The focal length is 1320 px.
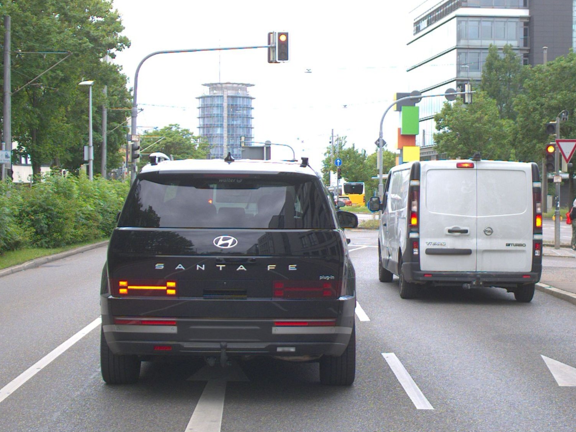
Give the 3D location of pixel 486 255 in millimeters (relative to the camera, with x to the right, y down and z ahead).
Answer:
(2604, 517, 17289)

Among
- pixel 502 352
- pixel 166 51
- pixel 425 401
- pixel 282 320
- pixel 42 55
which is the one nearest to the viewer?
pixel 282 320

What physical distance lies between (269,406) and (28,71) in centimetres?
5010

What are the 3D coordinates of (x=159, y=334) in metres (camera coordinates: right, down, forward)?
(-0.85, 0.78, 8.76)

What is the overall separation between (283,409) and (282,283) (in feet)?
3.01

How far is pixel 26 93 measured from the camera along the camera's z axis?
58.3m

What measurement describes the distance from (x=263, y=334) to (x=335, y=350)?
50cm

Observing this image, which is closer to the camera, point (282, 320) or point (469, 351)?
point (282, 320)

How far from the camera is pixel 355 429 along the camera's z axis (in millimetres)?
8338

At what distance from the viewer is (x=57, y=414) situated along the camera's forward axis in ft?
29.2

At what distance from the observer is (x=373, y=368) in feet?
36.5

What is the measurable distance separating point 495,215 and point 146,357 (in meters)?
9.31

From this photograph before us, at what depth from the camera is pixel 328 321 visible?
28.7 feet

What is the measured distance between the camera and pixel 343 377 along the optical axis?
9.50 meters

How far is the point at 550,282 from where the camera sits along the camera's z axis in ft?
66.5

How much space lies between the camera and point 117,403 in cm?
938

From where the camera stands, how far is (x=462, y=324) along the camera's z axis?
14.8 m

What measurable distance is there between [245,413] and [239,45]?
33440 millimetres

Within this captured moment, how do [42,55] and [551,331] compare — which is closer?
[551,331]

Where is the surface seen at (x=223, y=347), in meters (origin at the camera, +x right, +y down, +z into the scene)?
(-0.43, 0.87, 8.78)

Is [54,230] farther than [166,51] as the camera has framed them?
No

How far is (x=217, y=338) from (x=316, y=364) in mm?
707

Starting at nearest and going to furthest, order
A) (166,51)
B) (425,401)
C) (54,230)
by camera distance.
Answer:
(425,401), (54,230), (166,51)
